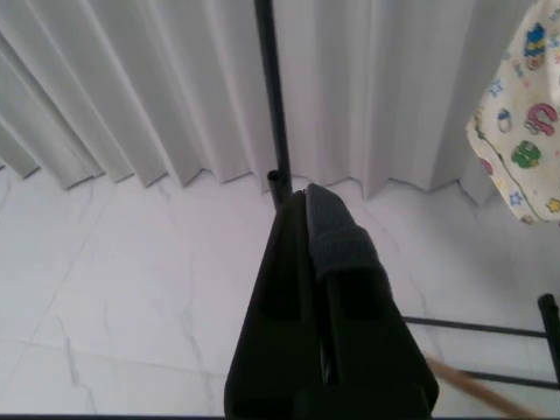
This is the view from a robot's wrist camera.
How far into the scene is the surface at (137,288), counting from the camera?
1.36 metres

How far into the scene is the surface at (470,285), counting from the camera?
1.24 metres

How far into the scene is the surface at (22,137), counting from the camera?
1.51 metres

How far into the scene is the surface at (223,228), counting from the camera?
1.48 metres

How far into the scene is the surface at (37,250), counting from the camera?
1.51 metres

How far into the scene is the surface at (380,155), counting from the camera?
1.39 metres

Quick one: depth of the surface at (288,21)?
1.07 metres

Please give distance of the surface at (22,137) from the surface at (380,155).
1.42 metres

